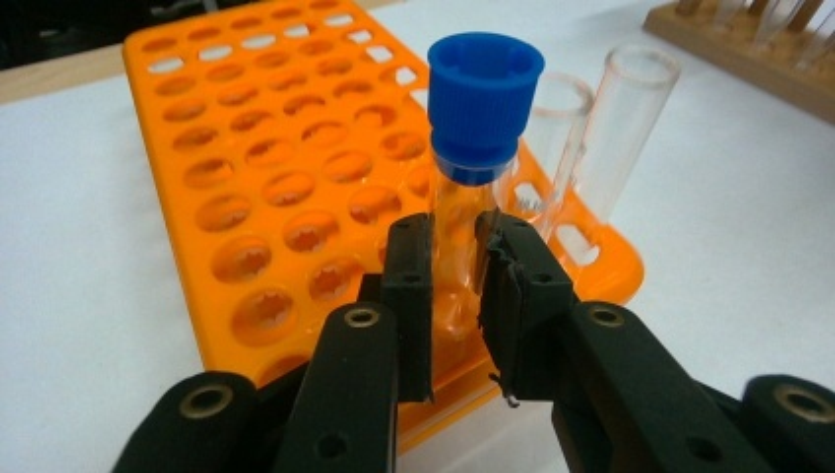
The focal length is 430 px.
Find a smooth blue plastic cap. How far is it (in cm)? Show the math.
Location: (485, 64)
Edges: (484, 34), (489, 180)
Size in the image = √((489 − 484)² + (180 − 34)²) = 146 px
Physical size ≈ 1.9 cm
Distance from the camera = focal length × physical size / size in the image = 430 × 1.9 / 146 = 5.6 cm
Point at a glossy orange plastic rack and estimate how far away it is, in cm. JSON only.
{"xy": [276, 83], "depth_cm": 19.6}
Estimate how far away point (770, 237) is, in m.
0.19
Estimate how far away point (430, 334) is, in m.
0.08
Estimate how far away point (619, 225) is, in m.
0.20
